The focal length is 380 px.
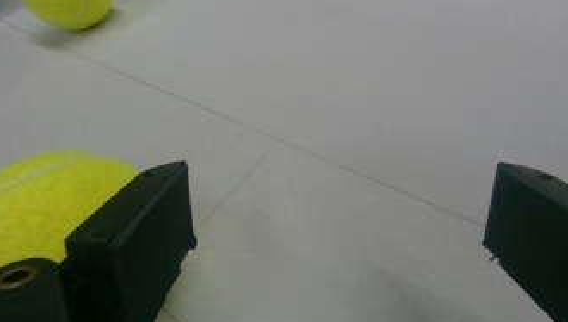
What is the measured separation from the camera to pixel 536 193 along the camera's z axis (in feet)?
0.252

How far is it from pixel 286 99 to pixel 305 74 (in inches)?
0.93

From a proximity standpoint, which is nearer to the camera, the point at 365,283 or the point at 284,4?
the point at 365,283

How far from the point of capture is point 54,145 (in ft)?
0.752

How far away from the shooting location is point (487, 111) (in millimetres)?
179

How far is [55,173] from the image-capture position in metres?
0.115

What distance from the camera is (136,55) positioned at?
282 millimetres

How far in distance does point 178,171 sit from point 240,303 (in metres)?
0.070

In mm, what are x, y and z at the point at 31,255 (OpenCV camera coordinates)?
(-66, 25, 101)

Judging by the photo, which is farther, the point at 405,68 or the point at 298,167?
the point at 405,68

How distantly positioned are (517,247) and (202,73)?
212mm

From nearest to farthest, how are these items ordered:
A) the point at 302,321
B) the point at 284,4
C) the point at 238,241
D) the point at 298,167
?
the point at 302,321
the point at 238,241
the point at 298,167
the point at 284,4

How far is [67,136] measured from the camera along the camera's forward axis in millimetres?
233

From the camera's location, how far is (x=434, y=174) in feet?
0.530

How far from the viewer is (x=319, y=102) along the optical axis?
20.8 cm

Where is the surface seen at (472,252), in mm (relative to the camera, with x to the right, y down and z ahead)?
(70, 34, 135)

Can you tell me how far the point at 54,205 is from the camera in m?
0.108

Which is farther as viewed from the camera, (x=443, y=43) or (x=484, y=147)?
(x=443, y=43)

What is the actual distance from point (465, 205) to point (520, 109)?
0.217 feet

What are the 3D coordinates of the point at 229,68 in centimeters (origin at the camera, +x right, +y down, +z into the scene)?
(-3.5, -6.1, 24.7)

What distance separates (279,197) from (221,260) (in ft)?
0.124

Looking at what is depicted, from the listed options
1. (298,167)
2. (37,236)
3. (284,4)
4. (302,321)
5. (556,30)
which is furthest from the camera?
(284,4)

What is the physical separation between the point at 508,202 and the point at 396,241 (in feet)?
0.206
